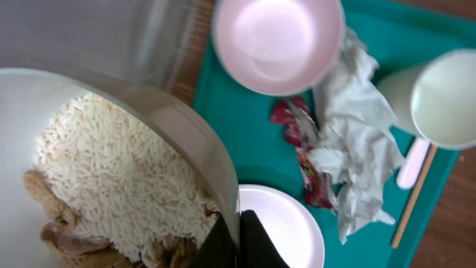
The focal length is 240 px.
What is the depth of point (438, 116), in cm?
23.1
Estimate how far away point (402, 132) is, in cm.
27.9
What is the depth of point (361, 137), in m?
0.204
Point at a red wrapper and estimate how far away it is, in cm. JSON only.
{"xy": [320, 198], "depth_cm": 25.7}
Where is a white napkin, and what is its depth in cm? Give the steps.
Location: (355, 153)
Edge pixels: (318, 145), (395, 119)
Size in the image = √((395 − 318)² + (145 − 119)²) = 81 px
Actual size ≈ 7.5 cm
Depth = focal length × actual size ÷ size in the image = 240 × 7.5 ÷ 81 = 22.2 cm
